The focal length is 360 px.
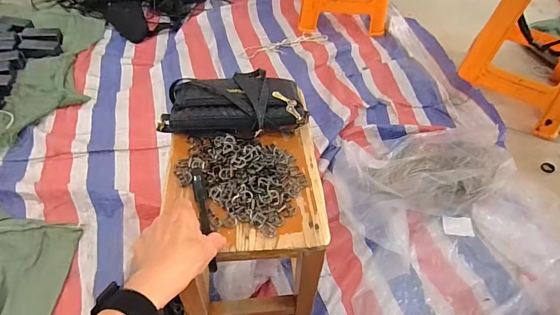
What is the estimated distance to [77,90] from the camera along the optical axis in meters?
1.212

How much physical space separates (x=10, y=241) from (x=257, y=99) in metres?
0.708

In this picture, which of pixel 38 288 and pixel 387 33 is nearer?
pixel 38 288

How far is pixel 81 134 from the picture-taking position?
1092 mm

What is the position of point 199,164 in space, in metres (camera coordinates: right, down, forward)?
(-0.118, 0.010, 0.531)

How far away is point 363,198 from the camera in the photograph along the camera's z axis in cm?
89.1

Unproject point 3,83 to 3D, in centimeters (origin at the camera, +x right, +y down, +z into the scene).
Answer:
(-89.5, -23.8, 117.1)

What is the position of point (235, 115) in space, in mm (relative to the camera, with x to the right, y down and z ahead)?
(-69, -66, 560)

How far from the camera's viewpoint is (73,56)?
4.309 ft

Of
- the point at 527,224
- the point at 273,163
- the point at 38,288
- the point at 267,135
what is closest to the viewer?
the point at 273,163

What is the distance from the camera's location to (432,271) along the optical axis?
857 mm

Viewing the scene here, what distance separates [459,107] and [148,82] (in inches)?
43.00

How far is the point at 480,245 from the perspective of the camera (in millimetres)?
911

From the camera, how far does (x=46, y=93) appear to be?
46.26 inches

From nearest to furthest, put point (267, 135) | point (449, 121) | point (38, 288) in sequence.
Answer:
point (267, 135) → point (38, 288) → point (449, 121)

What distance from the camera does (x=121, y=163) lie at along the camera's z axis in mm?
1029

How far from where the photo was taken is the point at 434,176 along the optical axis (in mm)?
950

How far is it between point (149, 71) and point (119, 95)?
0.467ft

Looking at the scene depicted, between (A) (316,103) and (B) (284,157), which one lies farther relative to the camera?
(A) (316,103)

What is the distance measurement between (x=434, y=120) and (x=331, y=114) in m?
0.379

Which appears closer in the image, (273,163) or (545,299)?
(273,163)

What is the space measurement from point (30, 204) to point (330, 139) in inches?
32.59

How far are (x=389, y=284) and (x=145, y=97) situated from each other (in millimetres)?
937
